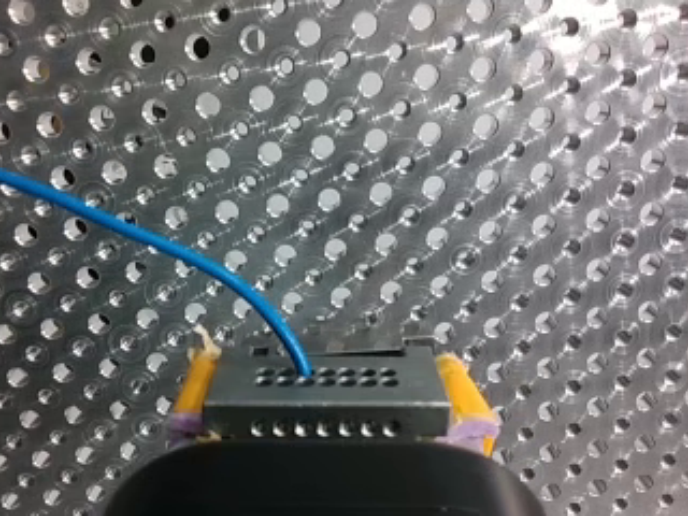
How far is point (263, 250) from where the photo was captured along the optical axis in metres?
0.252

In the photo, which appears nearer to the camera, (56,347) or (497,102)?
(497,102)

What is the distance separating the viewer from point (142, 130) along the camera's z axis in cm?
23.9

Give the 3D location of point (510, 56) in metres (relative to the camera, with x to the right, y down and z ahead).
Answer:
(0.058, -0.071, 0.233)

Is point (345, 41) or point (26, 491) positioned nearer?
point (345, 41)

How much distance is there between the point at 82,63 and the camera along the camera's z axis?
23.3cm

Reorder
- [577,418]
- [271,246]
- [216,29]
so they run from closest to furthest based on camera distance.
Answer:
[216,29] < [271,246] < [577,418]

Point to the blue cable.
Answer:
(108, 220)

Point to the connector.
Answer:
(327,398)

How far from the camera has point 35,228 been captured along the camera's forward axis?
0.826 ft

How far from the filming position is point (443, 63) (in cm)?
23.4

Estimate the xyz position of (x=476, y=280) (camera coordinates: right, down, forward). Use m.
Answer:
(0.052, 0.009, 0.256)

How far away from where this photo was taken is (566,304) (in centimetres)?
25.9

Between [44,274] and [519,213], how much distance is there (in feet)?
0.615

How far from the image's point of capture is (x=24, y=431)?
0.898 ft

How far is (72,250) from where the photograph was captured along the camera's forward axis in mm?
252

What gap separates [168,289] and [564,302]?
0.516 feet

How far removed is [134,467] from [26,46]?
0.176 metres

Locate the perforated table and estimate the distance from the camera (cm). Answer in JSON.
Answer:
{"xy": [560, 216], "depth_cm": 24.9}

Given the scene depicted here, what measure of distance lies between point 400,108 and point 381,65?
17 mm
